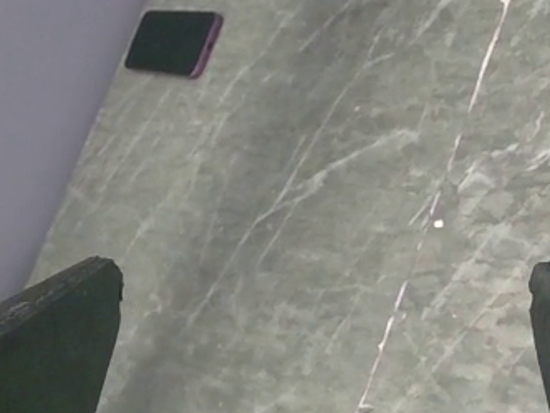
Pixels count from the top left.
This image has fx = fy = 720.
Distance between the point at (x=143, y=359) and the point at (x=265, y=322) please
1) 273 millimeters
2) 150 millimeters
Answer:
2
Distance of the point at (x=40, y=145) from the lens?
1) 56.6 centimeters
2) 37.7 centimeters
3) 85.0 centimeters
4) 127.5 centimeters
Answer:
3
